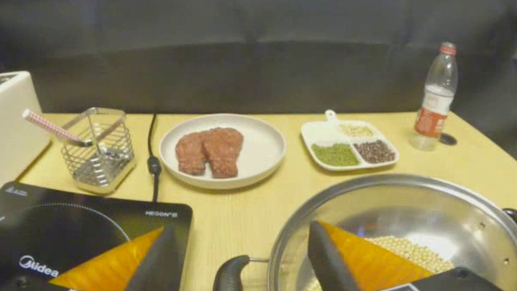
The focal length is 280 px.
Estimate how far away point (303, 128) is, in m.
0.545
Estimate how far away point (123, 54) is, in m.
0.569
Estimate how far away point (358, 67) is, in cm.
58.4
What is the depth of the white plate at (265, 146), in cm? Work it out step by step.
Actual span ≈ 21.8 cm
Edges: (158, 151), (284, 151)
Apparent span = 284 - 158 = 126 px
Distance = focal length × actual span / apparent span = 280 × 21.8 / 126 = 48.4 cm
